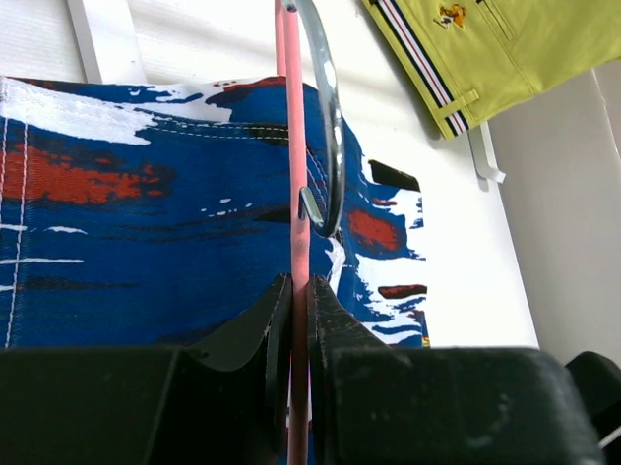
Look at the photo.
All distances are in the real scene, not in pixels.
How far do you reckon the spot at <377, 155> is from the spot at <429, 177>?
about 9.5 centimeters

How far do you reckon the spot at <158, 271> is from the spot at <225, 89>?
about 11.3 centimeters

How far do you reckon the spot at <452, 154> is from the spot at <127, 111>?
about 42.4 centimeters

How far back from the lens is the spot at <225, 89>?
about 23.1 centimeters

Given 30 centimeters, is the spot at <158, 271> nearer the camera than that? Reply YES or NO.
YES

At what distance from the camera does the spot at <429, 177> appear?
about 47.0 centimeters

